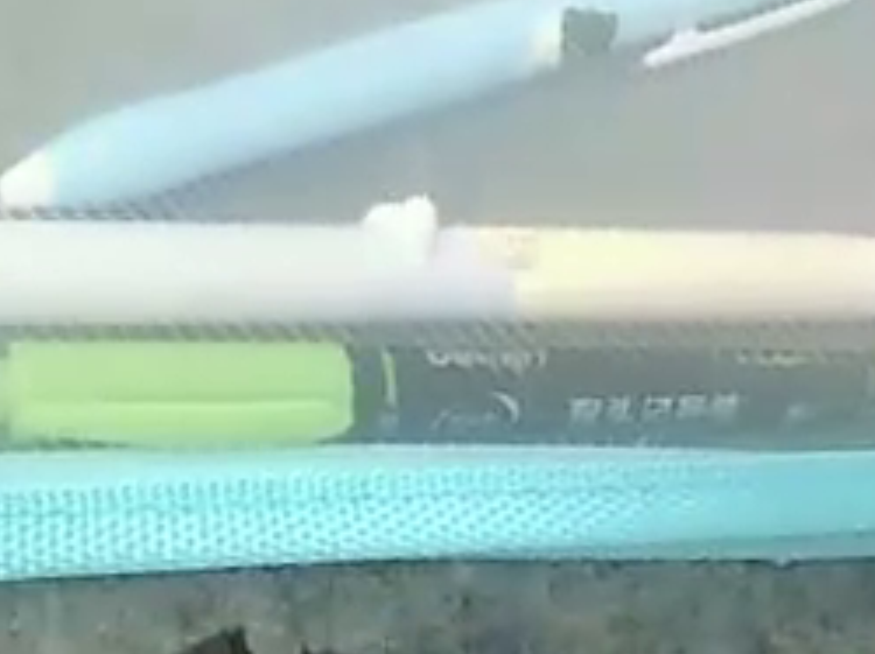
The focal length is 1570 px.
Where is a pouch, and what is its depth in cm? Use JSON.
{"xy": [120, 19], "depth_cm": 20.1}
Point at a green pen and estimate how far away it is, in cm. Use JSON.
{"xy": [474, 389], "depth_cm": 19.2}
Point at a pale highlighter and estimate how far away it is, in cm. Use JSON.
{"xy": [369, 264], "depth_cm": 19.2}
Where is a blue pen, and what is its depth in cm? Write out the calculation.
Pixel: (474, 54)
Edges: (449, 7), (475, 98)
Size in pixels = √((475 − 449)² + (98 − 7)²) = 95 px
Actual size ≈ 1.3 cm
Distance = focal length × actual size ÷ size in pixels = 1570 × 1.3 ÷ 95 = 21.5 cm
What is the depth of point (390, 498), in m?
0.182
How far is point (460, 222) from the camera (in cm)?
20.5
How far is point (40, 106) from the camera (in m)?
0.196
